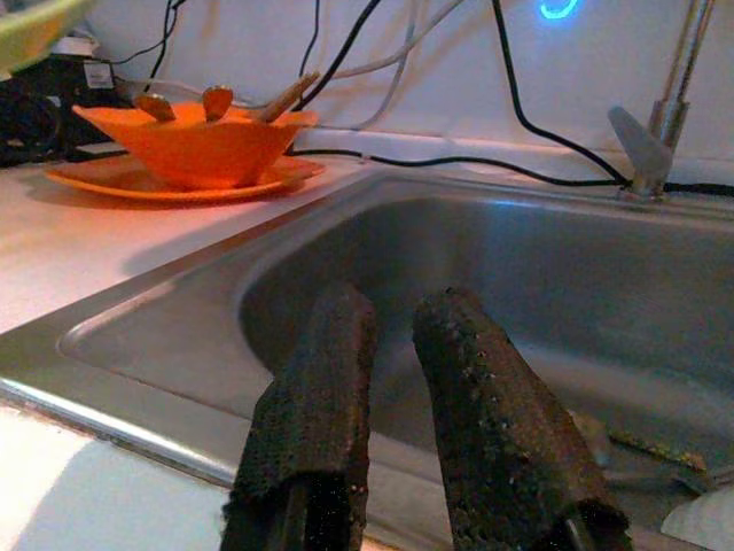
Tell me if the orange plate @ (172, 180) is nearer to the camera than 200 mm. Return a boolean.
false

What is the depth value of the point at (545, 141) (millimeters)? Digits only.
496

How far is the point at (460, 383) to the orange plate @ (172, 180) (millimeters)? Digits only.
376

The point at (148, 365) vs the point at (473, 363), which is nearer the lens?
point at (473, 363)

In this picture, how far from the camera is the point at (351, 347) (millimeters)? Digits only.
76

